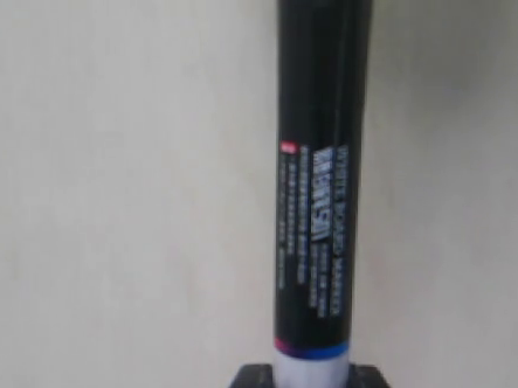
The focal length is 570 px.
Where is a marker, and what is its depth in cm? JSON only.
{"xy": [323, 32], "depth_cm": 8.2}
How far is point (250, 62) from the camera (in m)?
0.146
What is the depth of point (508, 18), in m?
0.131
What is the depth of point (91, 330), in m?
0.173
